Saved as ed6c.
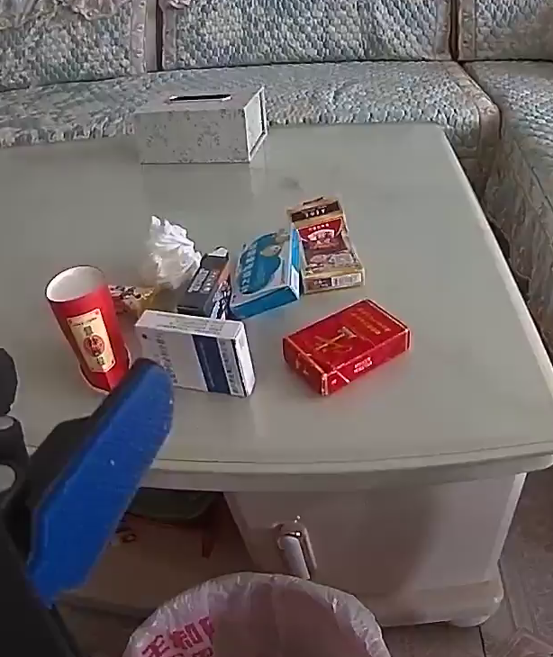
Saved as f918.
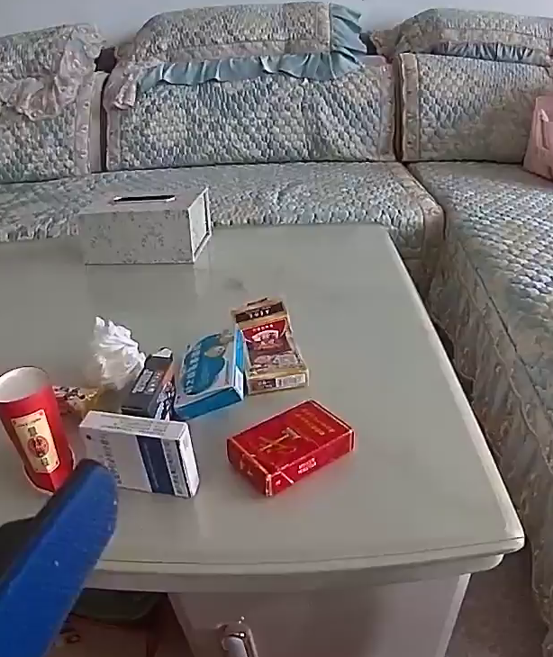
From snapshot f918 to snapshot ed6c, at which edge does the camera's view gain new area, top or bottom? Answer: bottom
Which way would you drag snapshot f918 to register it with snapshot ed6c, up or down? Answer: up
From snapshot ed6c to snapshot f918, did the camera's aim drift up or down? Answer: up
